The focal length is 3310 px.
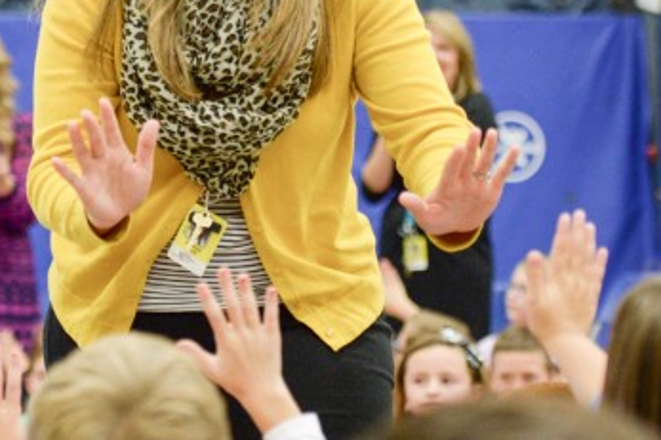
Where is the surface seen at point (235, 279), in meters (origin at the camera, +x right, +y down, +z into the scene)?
(-0.14, 0.09, 4.90)

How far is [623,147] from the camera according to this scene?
14.1 m

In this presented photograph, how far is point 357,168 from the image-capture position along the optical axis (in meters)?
13.2

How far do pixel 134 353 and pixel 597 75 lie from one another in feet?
35.3

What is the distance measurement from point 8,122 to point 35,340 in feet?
2.26

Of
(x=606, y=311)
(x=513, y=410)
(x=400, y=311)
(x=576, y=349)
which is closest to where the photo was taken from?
(x=513, y=410)

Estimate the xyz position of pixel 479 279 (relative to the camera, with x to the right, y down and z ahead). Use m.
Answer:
(0.44, 0.17, 9.78)

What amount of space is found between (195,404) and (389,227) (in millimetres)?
6278

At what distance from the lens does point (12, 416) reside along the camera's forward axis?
14.3 ft

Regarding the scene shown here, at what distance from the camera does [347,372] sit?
4968mm

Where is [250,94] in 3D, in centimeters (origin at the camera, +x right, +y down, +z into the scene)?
(-12, -18, 485)

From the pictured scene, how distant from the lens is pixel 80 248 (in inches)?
195

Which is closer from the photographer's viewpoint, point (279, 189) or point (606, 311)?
point (279, 189)

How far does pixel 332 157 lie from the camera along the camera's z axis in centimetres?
503

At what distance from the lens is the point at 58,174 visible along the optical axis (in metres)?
4.87

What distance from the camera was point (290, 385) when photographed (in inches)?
195

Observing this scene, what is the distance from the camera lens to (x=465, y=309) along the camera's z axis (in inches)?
384

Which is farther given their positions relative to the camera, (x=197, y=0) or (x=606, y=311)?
(x=606, y=311)

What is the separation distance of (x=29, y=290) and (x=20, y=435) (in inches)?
235

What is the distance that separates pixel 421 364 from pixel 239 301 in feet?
12.7

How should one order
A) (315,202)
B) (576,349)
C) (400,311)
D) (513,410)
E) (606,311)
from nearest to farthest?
(513,410)
(576,349)
(315,202)
(400,311)
(606,311)

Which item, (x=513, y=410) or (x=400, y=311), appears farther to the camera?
(x=400, y=311)

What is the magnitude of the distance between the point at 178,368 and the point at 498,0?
1139 centimetres
